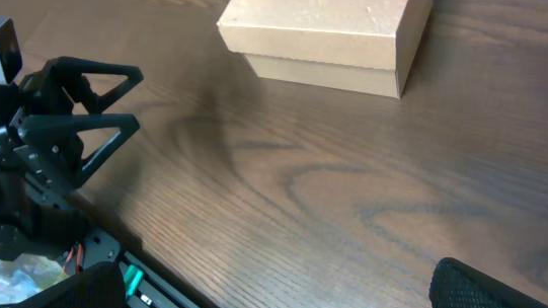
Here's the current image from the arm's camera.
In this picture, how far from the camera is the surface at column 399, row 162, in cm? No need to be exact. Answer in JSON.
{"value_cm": 34}
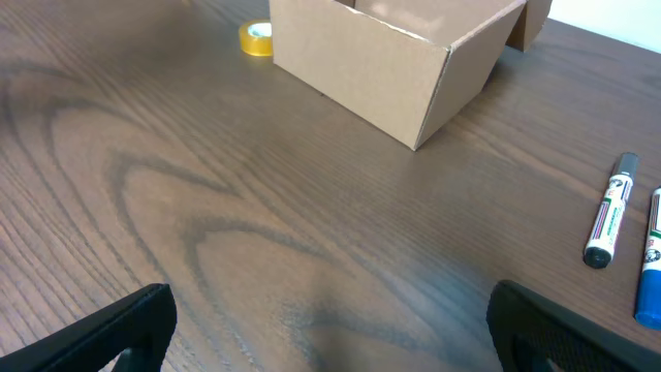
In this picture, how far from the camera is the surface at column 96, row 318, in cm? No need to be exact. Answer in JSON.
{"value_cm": 7}
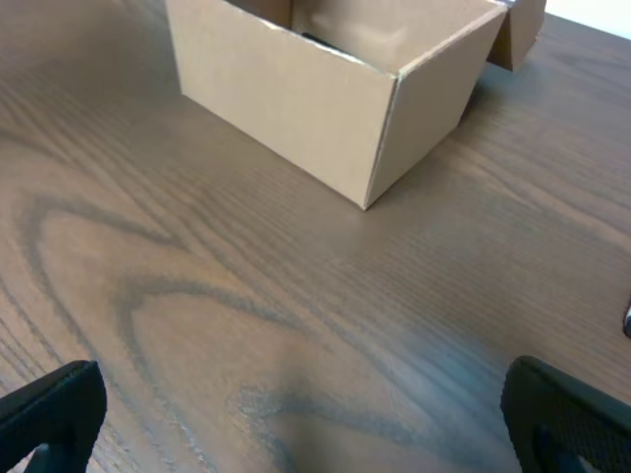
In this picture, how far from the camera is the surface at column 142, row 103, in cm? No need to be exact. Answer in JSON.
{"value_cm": 34}
